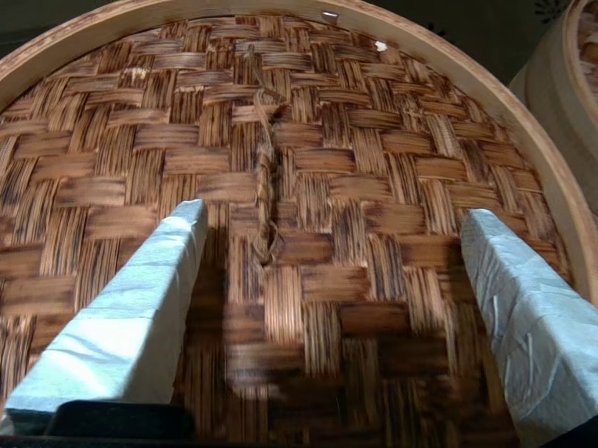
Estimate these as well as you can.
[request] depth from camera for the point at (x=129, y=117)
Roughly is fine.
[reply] 0.16 m.
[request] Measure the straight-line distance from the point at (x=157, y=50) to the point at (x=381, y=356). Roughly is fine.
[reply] 0.16 m.
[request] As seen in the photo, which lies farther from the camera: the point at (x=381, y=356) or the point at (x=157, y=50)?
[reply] The point at (x=157, y=50).
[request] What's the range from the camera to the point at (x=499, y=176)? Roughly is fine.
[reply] 0.17 m.
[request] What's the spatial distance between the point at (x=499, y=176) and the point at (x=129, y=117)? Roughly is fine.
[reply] 0.15 m.
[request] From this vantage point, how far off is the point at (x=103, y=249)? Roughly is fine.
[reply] 0.14 m.
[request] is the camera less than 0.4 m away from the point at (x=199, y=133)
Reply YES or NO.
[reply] YES.
